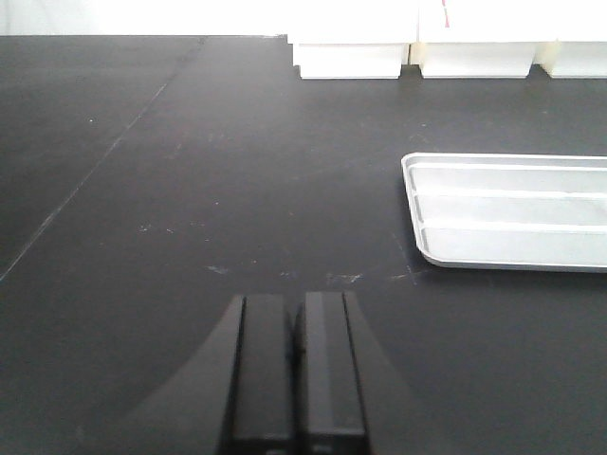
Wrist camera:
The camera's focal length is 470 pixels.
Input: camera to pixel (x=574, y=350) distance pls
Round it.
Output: Around 26 centimetres
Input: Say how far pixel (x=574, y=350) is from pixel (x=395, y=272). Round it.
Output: Around 11 centimetres
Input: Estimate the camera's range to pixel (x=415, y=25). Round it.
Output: Around 56 centimetres
